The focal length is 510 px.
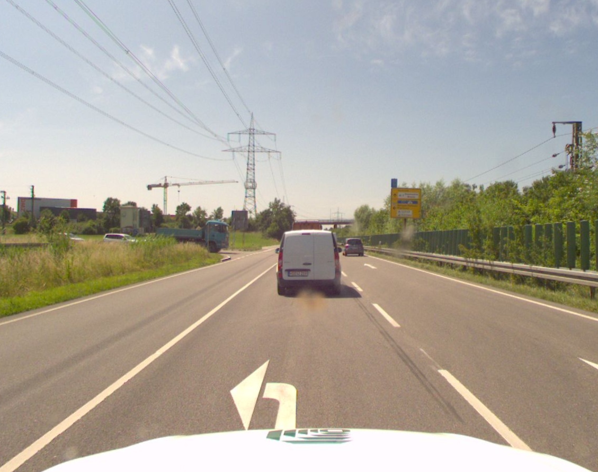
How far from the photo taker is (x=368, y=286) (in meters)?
16.4

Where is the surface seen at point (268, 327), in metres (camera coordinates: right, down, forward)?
(-0.52, 1.55, 8.86)

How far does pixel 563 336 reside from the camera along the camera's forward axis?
25.6 ft

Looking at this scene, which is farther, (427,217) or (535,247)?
(427,217)

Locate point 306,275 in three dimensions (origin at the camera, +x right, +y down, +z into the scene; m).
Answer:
(0.22, 1.03, 13.33)

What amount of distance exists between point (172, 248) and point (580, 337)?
3012cm

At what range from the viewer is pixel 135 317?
1039 centimetres

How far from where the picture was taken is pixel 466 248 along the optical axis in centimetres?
2180

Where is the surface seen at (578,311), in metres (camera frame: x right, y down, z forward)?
(5.64, 1.51, 10.32)

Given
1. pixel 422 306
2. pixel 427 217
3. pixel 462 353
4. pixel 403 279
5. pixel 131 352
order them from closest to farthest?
pixel 462 353 → pixel 131 352 → pixel 422 306 → pixel 403 279 → pixel 427 217

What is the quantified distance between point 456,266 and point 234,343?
731 inches

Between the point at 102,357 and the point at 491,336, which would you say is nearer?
the point at 102,357

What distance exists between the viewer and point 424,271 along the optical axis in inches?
926

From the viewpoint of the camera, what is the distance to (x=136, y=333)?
8677 millimetres

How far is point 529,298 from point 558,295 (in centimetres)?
67

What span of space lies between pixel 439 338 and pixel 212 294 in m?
8.19

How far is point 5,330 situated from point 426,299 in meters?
9.14

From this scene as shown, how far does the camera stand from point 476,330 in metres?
8.35

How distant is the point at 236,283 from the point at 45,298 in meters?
6.40

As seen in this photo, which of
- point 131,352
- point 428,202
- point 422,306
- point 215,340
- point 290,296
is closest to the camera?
point 131,352

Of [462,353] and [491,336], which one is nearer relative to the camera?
[462,353]

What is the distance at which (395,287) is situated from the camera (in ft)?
52.0

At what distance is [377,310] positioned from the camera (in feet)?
35.5
